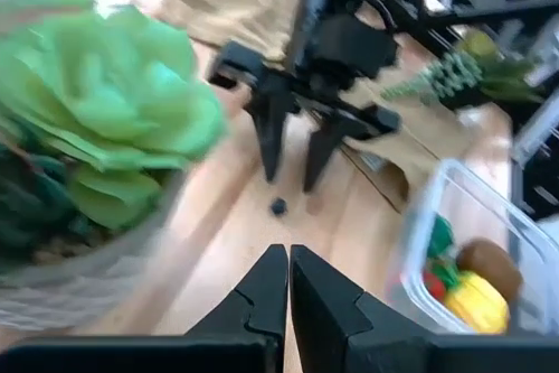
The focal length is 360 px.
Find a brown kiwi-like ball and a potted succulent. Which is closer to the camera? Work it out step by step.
Brown kiwi-like ball: pixel (483, 258), depth ~ 35.9 cm
Potted succulent: pixel (475, 75), depth ~ 47.9 cm
Compare the depths: 35.9 < 47.9
Closer to the camera: brown kiwi-like ball
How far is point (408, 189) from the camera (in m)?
0.399
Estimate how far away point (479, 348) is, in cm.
3.5
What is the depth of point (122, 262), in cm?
14.5
